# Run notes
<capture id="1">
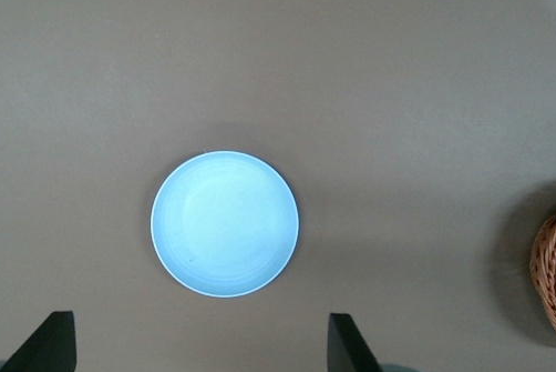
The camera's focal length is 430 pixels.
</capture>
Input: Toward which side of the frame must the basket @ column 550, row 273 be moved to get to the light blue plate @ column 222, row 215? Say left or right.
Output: left
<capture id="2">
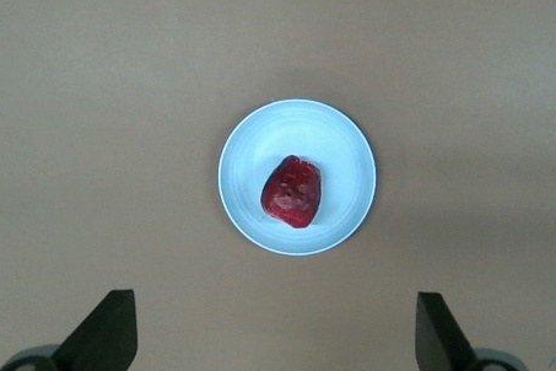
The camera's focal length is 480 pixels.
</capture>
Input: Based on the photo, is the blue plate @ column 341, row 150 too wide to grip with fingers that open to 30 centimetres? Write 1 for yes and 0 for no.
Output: 0
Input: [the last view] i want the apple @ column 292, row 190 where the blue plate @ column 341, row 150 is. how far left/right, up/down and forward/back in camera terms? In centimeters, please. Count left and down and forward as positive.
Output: (-6, -4, 7)
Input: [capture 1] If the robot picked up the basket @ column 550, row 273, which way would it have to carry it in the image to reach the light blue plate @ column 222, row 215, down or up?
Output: up
